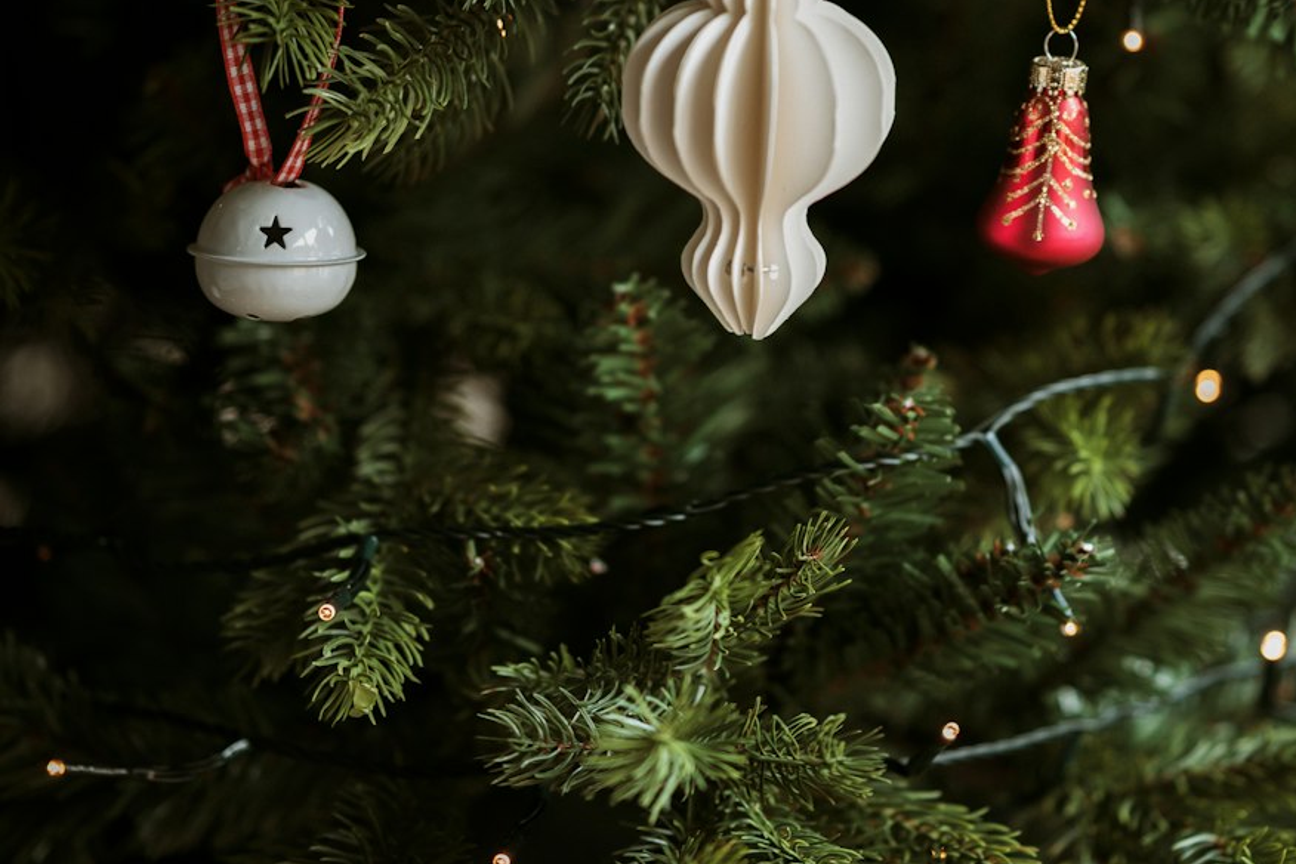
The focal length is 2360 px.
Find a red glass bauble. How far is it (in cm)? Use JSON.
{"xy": [1048, 172], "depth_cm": 58.4}
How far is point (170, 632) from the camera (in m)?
0.744
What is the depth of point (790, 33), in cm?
52.7
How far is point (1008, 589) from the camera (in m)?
0.593
